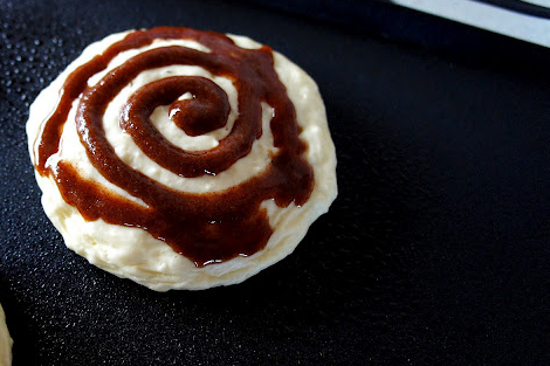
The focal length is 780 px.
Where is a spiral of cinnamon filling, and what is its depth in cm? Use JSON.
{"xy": [194, 116], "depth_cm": 28.1}
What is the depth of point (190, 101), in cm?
28.5
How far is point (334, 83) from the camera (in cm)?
33.6
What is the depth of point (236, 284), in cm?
29.6
